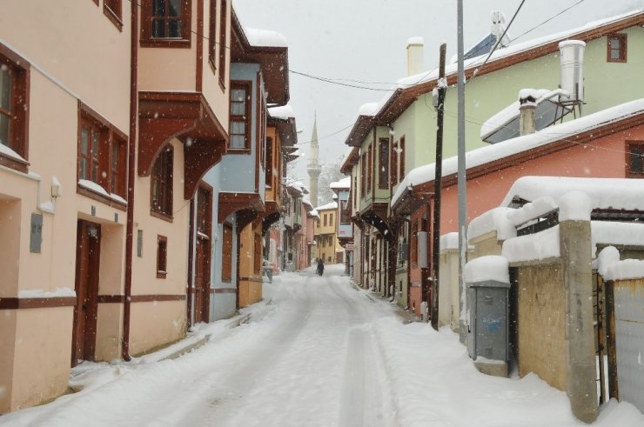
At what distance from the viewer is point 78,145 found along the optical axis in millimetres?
9164

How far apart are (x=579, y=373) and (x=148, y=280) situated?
8.28 meters

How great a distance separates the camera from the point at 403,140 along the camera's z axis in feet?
87.3

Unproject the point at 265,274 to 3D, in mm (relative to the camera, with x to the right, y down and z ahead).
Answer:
(-3390, 3679, 43000)

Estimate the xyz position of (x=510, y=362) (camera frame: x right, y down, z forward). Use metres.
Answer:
(2.61, 2.06, 9.87)

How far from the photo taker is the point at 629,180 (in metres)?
11.0

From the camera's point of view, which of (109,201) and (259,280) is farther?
(259,280)

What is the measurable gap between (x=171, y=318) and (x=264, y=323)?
511cm

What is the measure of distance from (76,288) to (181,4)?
17.3 ft

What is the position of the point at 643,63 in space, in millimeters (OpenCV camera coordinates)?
(11135, -5183, 24656)

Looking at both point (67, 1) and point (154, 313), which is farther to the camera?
point (154, 313)

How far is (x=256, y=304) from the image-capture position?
26922mm

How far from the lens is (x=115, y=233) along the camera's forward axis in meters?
11.4

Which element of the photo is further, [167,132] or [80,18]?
[167,132]

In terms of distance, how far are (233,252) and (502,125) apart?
939cm

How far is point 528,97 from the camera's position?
68.3 ft

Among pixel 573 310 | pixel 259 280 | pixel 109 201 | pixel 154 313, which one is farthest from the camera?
pixel 259 280

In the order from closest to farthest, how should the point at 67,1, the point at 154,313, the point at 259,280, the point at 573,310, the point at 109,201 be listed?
the point at 573,310
the point at 67,1
the point at 109,201
the point at 154,313
the point at 259,280

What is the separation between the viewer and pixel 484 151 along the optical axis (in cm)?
1942

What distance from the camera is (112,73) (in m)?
10.8

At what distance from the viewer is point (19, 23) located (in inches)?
291

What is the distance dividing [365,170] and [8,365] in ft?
88.5

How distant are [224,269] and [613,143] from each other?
39.0 ft
